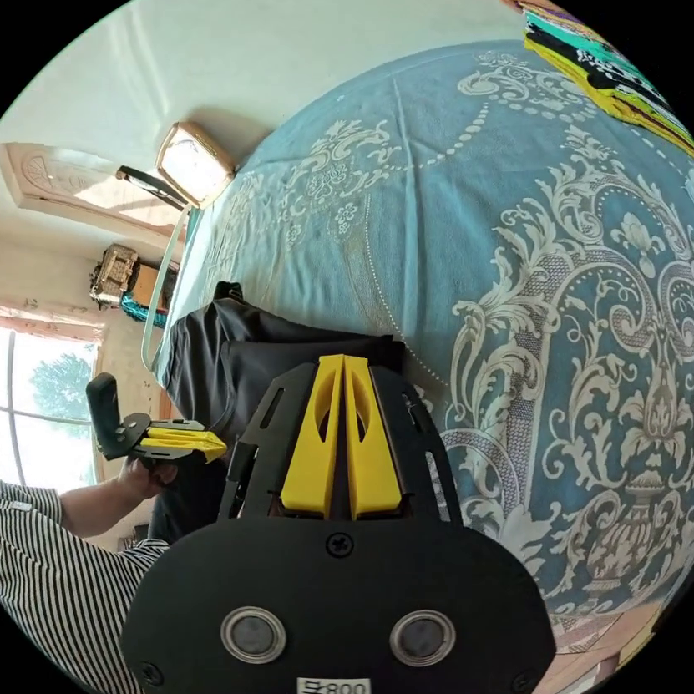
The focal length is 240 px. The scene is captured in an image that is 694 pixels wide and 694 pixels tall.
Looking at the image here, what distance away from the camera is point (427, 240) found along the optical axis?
23.9cm

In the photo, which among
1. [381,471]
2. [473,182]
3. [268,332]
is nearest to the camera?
[381,471]

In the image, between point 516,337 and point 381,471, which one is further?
point 516,337

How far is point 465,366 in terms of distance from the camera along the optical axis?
0.19 metres

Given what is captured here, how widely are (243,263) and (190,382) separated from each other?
0.33 m

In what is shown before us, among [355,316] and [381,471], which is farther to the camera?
[355,316]

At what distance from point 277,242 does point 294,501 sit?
1.556ft

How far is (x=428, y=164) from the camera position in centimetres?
25.4

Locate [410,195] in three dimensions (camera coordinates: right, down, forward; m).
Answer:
(0.083, -0.196, 0.264)

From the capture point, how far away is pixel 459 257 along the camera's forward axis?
21.3cm

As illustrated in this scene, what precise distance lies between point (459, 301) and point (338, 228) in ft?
0.72

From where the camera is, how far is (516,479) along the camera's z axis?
14.0 cm

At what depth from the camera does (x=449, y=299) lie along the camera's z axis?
0.21 metres

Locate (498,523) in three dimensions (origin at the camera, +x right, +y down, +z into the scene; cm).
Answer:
(12.8, 14.2, 13.6)

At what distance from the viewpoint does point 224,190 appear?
855 mm

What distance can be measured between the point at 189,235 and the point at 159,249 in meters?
1.34

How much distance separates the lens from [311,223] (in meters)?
0.38

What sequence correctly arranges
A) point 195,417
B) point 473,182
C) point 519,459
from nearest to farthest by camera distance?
point 519,459 < point 473,182 < point 195,417

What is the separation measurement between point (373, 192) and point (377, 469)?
0.36 m

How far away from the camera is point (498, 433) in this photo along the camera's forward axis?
159 millimetres

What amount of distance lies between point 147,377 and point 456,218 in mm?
3810

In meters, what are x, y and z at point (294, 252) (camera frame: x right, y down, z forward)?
(-0.091, -0.166, 0.389)
